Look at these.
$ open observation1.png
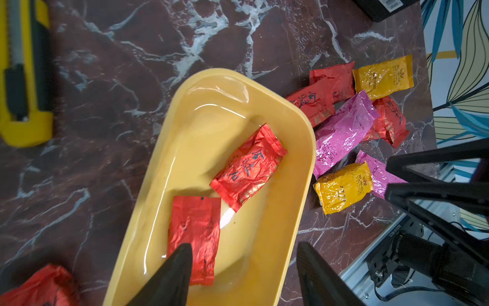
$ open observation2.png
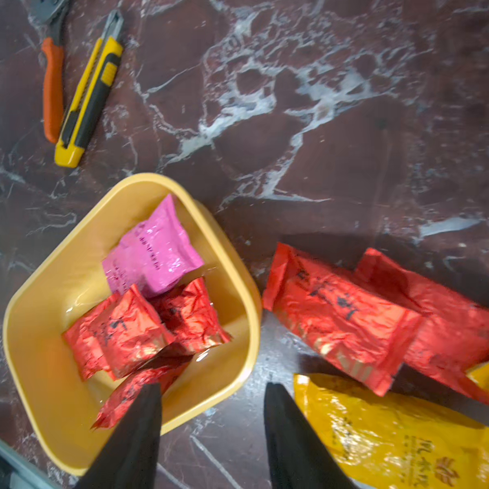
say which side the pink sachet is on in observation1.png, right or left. right
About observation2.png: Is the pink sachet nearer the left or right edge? left
